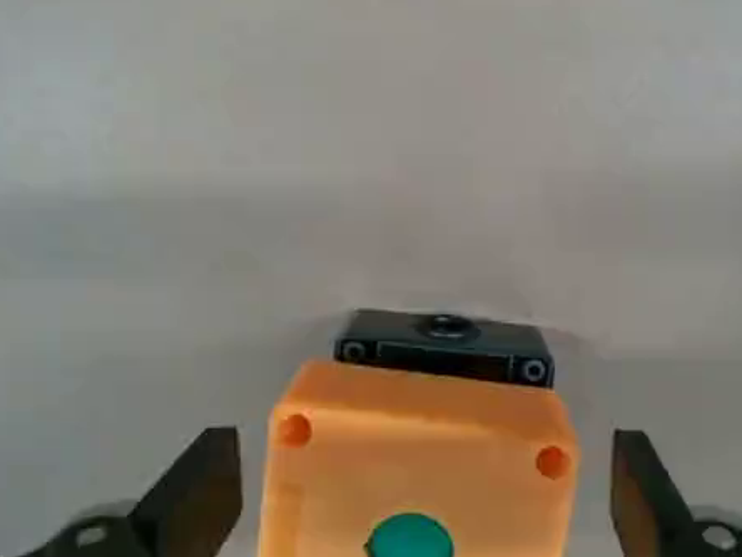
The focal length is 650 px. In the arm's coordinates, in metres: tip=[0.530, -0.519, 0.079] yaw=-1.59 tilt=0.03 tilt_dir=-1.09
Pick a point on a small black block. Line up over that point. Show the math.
Small black block: pixel (443, 347)
Going straight down, the gripper lands at: (429, 440)
Gap right in the image: about 0.003 m
Gap up in the image: about 0.009 m
Image right, in the arm's axes = (cos(yaw), sin(yaw)) = (cos(-1.59), sin(-1.59)) = (-0.019, -1.000)
Image up, in the arm's axes = (-sin(yaw), cos(yaw)) = (1.000, -0.019)
Move = gap right * image right + gap up * image up = 0.003 * (-0.019, -1.000) + 0.009 * (1.000, -0.019) = (0.009, -0.003) m
Target = tip + move = (0.530, -0.519) + (0.009, -0.003) = (0.539, -0.522) m
Distance to move = sqrt(0.009^2 + (-0.003)^2) = 0.009 m
Lined up before moving (within 0.02 m)? 0.009 < 0.02, so yes
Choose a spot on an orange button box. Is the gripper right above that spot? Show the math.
Orange button box: pixel (420, 490)
Going straight down, the gripper lands at: (429, 440)
Gap right in the image: about -0.002 m
Gap up in the image: about -0.011 m
Image right, in the arm's axes = (cos(yaw), sin(yaw)) = (cos(-1.59), sin(-1.59)) = (-0.019, -1.000)
Image up, in the arm's axes = (-sin(yaw), cos(yaw)) = (1.000, -0.019)
Move = gap right * image right + gap up * image up = -0.002 * (-0.019, -1.000) + (-0.011) * (1.000, -0.019) = (-0.011, 0.002) m
Target = tip + move = (0.530, -0.519) + (-0.011, 0.002) = (0.519, -0.517) m
Distance to move = sqrt((-0.011)^2 + 0.002^2) = 0.011 m
Lined up (within 0.02 m)? 0.011 < 0.02, so yes
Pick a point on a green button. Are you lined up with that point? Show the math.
Green button: pixel (413, 552)
Going straight down, the gripper lands at: (429, 440)
Gap right in the image: about -0.003 m
Gap up in the image: about -0.027 m
Image right, in the arm's axes = (cos(yaw), sin(yaw)) = (cos(-1.59), sin(-1.59)) = (-0.019, -1.000)
Image up, in the arm's axes = (-sin(yaw), cos(yaw)) = (1.000, -0.019)
Move = gap right * image right + gap up * image up = -0.003 * (-0.019, -1.000) + (-0.027) * (1.000, -0.019) = (-0.027, 0.004) m
Target = tip + move = (0.530, -0.519) + (-0.027, 0.004) = (0.503, -0.515) m
Distance to move = sqrt((-0.027)^2 + 0.004^2) = 0.027 m
Lined up (within 0.02 m)? 0.027 >= 0.02, so no
